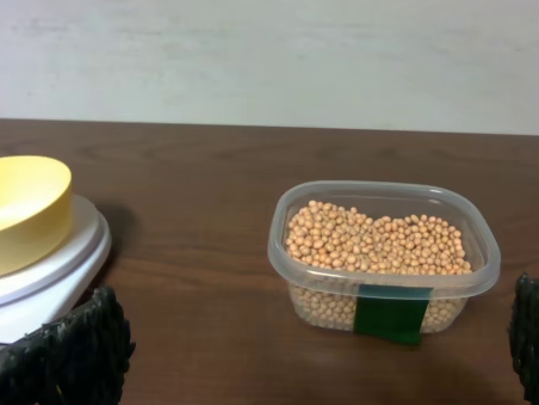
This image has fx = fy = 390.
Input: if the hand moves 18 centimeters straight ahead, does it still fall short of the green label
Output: nope
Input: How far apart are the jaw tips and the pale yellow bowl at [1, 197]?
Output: 35.9 centimeters
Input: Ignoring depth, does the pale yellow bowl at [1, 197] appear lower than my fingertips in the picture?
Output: nope
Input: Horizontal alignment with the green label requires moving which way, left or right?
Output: right
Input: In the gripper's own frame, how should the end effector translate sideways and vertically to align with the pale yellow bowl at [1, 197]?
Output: 26.9 centimeters left / 7.5 centimeters down
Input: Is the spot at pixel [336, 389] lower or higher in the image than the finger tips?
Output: lower
